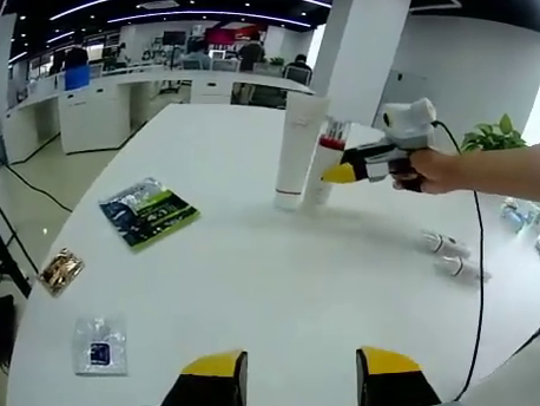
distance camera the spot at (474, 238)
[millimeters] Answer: Its depth is about 447 millimeters.
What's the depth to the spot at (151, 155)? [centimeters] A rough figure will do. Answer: 53 centimeters from the camera.
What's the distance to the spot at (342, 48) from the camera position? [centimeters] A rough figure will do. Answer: It's about 227 centimeters away.
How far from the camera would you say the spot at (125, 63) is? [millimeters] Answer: 4406 millimeters from the camera.
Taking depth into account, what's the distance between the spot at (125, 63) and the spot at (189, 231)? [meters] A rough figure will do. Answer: Best guess: 6.24 meters.
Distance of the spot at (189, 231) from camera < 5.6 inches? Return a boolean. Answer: false
